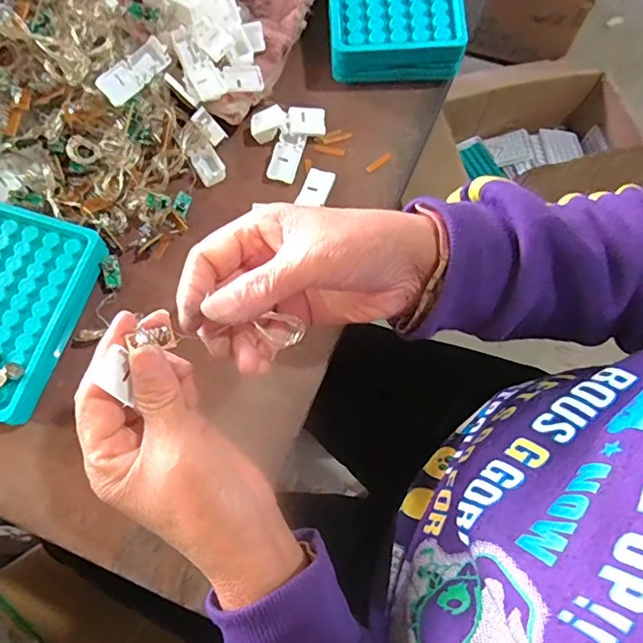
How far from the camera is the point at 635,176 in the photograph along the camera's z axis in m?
0.987

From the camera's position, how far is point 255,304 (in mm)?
234

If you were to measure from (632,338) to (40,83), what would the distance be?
0.422 metres

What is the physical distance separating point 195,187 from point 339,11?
6.67 inches

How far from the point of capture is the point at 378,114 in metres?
0.415

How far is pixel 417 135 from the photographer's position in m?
0.408

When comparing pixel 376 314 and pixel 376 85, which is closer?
pixel 376 314

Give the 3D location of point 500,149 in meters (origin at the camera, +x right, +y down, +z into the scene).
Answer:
(0.409, -0.389, 1.263)

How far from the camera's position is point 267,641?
214 mm

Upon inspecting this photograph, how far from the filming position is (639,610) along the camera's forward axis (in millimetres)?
178

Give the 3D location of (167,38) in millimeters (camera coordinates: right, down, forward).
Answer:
(-110, -197, 374)

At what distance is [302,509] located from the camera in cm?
50.8

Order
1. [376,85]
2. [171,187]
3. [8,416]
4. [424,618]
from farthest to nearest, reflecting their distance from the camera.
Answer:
[376,85]
[171,187]
[8,416]
[424,618]

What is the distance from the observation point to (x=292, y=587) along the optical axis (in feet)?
0.739

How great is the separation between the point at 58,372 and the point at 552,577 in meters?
0.299

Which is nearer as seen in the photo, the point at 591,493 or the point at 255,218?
the point at 591,493

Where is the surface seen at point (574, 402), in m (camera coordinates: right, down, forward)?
(0.133, 0.045, 0.277)

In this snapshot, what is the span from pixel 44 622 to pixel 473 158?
1198mm

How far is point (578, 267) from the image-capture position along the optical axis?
29.2 centimetres

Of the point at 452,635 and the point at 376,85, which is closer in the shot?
the point at 452,635

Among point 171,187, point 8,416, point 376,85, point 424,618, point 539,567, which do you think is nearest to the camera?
point 539,567

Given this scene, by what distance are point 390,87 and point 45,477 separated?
376 mm

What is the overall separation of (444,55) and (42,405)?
0.373 meters
